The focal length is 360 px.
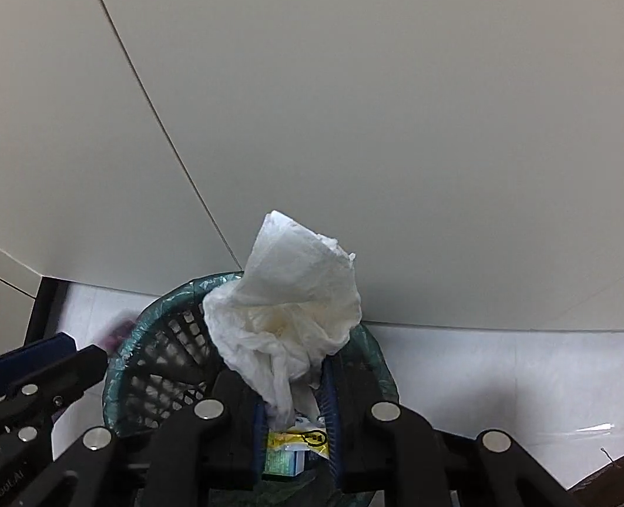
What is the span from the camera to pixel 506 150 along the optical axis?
15.3 centimetres

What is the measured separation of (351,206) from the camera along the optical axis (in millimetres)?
224

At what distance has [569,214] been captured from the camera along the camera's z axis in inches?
7.42

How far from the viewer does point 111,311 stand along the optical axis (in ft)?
2.011

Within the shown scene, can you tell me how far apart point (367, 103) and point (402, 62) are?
0.089ft

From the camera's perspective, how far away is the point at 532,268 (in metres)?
0.267

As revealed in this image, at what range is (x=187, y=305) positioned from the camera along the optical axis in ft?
1.163

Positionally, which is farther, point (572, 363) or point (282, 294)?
point (572, 363)

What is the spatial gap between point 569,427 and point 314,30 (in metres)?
0.707

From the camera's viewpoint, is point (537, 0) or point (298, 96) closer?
point (537, 0)

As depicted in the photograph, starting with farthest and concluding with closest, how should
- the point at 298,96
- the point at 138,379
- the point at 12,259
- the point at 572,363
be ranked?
the point at 572,363 > the point at 12,259 > the point at 138,379 > the point at 298,96

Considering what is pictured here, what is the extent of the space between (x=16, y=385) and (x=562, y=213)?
0.297m

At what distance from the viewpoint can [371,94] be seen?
13.9 cm

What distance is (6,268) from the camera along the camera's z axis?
1.453 ft

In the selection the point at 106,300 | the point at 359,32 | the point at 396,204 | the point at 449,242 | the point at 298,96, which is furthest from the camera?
the point at 106,300

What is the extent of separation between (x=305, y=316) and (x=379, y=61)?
0.098m

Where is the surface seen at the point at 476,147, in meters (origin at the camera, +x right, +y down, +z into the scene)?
(0.079, -0.051, 0.157)

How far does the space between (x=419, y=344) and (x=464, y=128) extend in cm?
47.2

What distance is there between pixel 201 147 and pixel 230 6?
9.1 cm

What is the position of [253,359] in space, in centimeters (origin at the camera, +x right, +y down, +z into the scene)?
(-1.4, 2.6, 8.6)

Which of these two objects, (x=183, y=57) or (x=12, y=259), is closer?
(x=183, y=57)

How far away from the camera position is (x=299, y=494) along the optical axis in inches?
13.93

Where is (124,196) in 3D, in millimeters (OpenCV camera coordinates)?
(-140, -43, 243)
